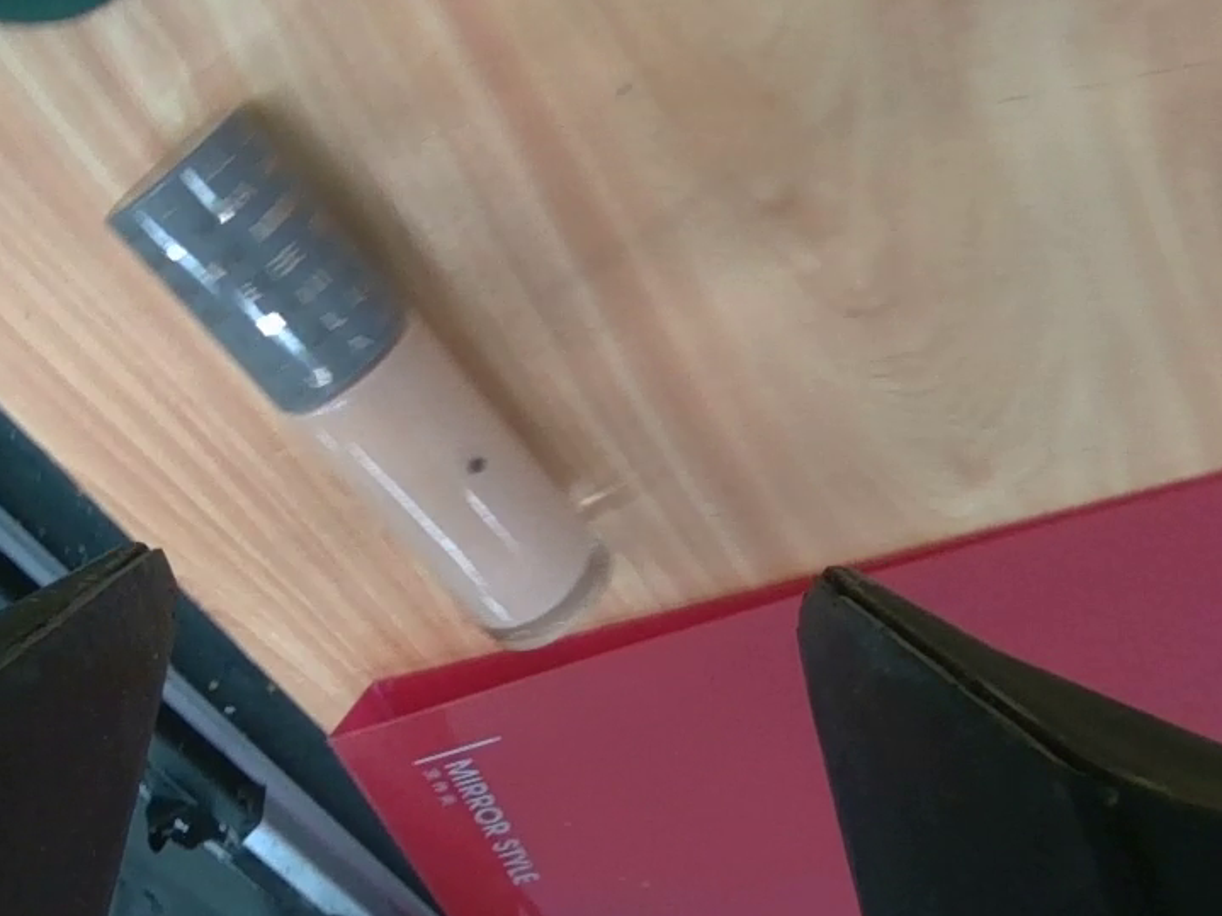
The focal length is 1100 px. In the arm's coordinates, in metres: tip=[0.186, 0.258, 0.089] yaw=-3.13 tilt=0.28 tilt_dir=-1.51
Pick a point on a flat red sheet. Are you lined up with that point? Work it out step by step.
Flat red sheet: pixel (1173, 626)
Where the gripper would land: (494, 312)
Gap right in the image ≈ 0.158 m
Gap up in the image ≈ -0.082 m
Image right, in the arm's axes = (cos(yaw), sin(yaw)) = (cos(-3.13), sin(-3.13)) = (-1.000, -0.012)
Image up, in the arm's axes = (-sin(yaw), cos(yaw)) = (0.012, -1.000)
Move = gap right * image right + gap up * image up = 0.158 * (-1.000, -0.012) + (-0.082) * (0.012, -1.000) = (-0.159, 0.080) m
New position = tip + move = (0.186, 0.258) + (-0.159, 0.080) = (0.027, 0.338) m
Length of the move = sqrt((-0.159)^2 + 0.080^2) = 0.178 m
Lined up (within 0.02 m)? 0.178 >= 0.02, so no
